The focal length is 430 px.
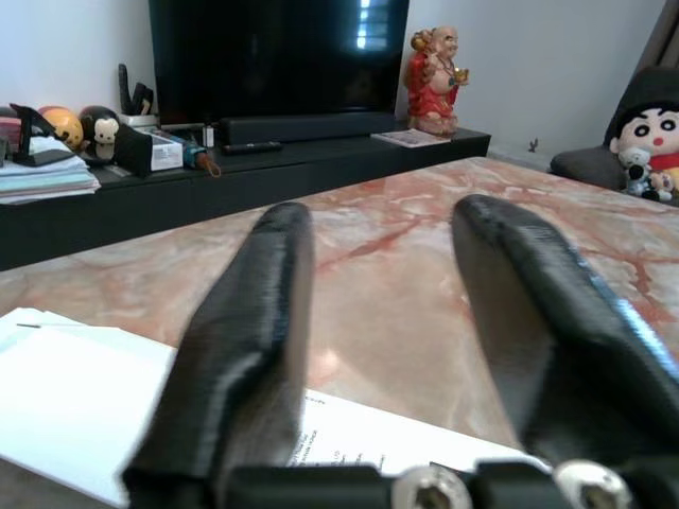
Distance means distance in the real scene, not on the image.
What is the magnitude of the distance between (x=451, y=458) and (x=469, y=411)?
0.055m

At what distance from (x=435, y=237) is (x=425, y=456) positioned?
0.982 feet

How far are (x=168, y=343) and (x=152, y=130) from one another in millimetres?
1098

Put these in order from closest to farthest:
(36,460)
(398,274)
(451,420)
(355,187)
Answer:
(36,460) < (451,420) < (398,274) < (355,187)

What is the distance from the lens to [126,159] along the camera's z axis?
3.470ft

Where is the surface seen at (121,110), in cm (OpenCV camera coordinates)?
(-66.3, -42.2, 131.8)

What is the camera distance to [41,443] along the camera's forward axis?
17.2cm

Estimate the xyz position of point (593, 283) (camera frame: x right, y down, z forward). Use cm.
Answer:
(3.8, 0.5, 6.5)

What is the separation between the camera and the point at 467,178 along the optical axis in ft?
2.274

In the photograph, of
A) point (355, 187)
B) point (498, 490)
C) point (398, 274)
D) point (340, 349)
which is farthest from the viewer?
point (355, 187)

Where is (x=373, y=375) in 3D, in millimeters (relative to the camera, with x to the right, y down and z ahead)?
(22, 78, 264)

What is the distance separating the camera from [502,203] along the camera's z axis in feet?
0.287

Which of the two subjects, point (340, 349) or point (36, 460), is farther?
point (340, 349)

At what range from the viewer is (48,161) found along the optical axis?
912 millimetres

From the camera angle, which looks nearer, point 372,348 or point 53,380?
point 53,380

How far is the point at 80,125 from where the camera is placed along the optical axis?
119.1 cm

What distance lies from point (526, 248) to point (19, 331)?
30.3cm

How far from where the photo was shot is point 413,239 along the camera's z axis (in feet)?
1.498

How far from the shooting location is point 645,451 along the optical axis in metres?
0.062

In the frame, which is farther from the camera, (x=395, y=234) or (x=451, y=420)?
(x=395, y=234)

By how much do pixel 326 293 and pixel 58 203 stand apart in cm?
83.6

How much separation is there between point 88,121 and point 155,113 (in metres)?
0.203

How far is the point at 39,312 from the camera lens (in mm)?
295
